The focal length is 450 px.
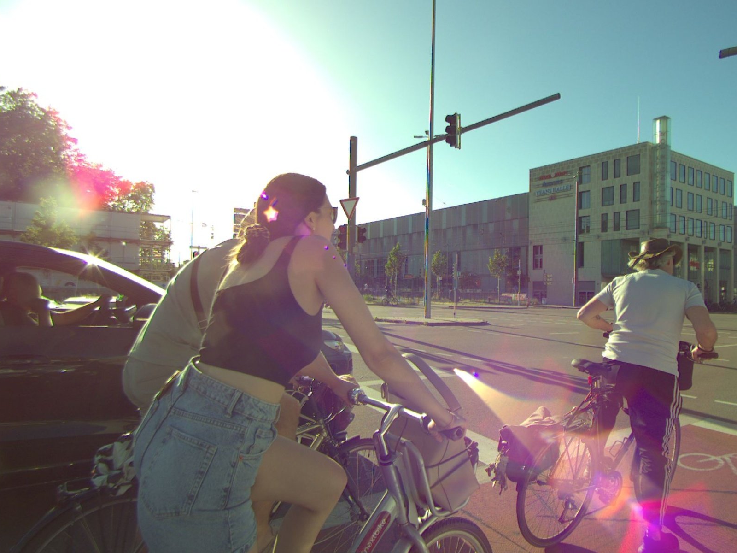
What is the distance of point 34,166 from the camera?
4897 centimetres

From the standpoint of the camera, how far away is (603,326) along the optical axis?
2787mm

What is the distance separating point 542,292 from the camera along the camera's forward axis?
66701 millimetres

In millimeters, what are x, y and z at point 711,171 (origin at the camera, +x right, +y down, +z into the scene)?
(52820, -15480, 70209)

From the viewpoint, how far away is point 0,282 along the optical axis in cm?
334

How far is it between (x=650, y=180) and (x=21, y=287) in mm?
70866

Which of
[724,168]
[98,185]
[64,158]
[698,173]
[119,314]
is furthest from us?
[724,168]

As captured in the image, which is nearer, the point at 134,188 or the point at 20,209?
the point at 20,209

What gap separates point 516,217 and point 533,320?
60499 mm

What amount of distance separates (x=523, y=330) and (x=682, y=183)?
217 ft

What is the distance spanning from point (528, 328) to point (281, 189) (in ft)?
49.8

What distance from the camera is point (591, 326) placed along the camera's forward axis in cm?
307

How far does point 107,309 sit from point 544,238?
73.2 metres

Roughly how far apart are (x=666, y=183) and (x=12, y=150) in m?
80.1

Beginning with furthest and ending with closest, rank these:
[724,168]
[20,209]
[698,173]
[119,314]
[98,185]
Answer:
[724,168], [698,173], [98,185], [20,209], [119,314]

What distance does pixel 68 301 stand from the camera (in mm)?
3814

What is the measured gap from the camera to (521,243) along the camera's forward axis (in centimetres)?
7434

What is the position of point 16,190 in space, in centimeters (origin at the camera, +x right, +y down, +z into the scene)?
(-3494, -826, 4494)

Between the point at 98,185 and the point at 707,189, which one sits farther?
the point at 707,189

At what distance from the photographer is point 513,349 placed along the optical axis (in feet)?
32.9

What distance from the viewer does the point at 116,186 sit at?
2450 inches

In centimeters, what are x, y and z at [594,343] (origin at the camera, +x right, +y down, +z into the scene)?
(141, 40, 284)

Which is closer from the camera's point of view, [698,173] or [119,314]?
[119,314]
